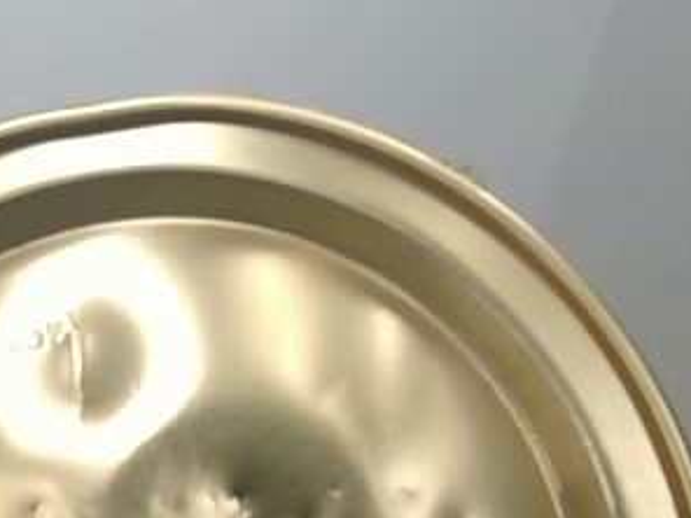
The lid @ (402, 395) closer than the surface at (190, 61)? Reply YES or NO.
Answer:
YES
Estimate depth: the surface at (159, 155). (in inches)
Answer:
The camera is 5.9 in from the surface at (159, 155).
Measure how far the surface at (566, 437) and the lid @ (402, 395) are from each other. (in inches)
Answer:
About 1.0 in apart.
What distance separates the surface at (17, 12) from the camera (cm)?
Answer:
Roughly 47.7 cm.
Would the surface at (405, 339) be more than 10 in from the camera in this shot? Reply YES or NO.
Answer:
NO
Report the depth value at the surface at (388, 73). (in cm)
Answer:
About 57.0 cm.
